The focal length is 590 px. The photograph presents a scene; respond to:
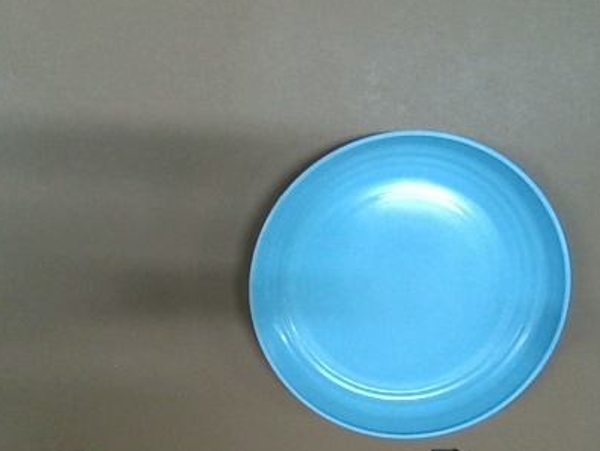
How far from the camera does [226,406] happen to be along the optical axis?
1.305 ft

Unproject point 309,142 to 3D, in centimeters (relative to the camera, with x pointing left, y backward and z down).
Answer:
(-0.6, -36.6, -5.1)

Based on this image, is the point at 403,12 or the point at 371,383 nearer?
the point at 403,12

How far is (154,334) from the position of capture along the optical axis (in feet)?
1.279

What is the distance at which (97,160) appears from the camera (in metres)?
0.371

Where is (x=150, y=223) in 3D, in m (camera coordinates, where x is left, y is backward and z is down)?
(0.097, -0.377, -0.001)

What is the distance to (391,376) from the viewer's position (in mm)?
384

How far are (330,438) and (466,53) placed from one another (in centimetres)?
26.7

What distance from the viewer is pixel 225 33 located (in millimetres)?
356

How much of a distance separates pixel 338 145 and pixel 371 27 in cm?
7.2

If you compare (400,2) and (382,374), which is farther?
(382,374)

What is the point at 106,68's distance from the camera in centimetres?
36.1

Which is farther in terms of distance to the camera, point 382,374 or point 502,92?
point 382,374

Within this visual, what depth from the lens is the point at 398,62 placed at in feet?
1.169

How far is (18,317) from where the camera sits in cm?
39.1

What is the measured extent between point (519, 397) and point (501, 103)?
19.6cm

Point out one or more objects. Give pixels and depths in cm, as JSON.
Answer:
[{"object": "blue plate", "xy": [412, 284], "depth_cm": 37.5}]

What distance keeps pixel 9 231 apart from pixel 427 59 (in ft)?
0.944
